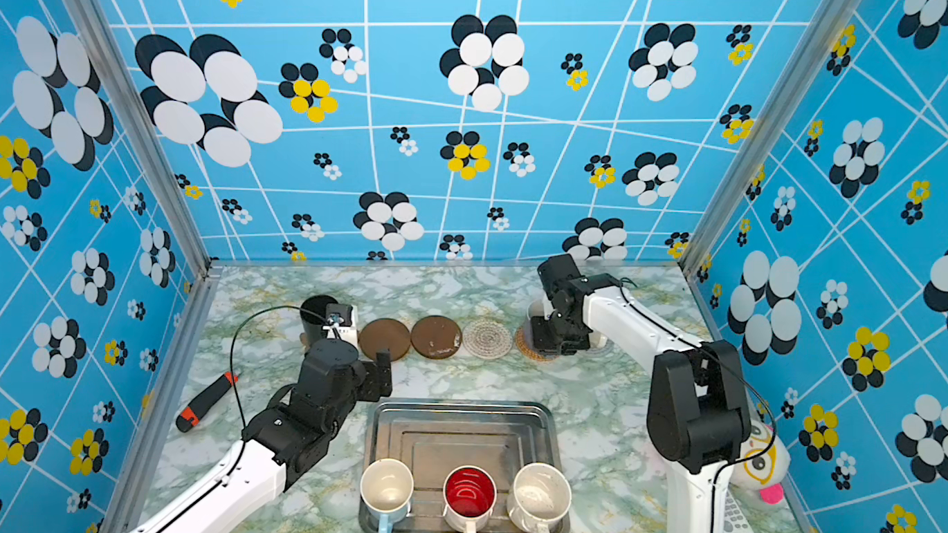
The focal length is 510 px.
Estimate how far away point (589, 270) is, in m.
1.224
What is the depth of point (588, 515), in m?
0.858
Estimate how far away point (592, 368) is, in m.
1.039
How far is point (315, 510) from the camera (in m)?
0.866
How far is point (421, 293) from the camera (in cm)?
117.6
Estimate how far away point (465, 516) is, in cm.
77.9
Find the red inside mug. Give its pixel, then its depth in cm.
(471, 491), 86.3 cm
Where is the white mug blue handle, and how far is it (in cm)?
(388, 484), 87.1 cm
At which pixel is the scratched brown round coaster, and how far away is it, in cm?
(435, 337), 108.4 cm
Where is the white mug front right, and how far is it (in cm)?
(540, 496), 86.5 cm
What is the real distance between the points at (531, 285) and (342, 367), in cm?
70.4
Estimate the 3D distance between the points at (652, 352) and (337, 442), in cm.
57.6
